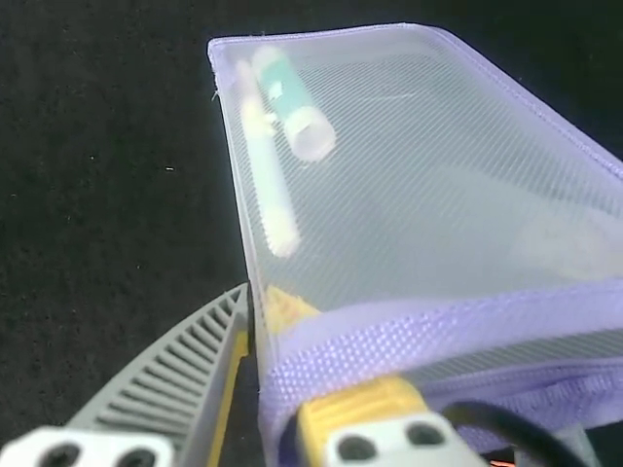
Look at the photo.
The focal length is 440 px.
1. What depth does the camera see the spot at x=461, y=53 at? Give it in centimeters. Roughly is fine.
24
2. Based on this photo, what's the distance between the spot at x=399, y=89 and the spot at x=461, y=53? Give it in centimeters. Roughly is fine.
5
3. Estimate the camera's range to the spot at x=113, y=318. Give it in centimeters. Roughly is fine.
26
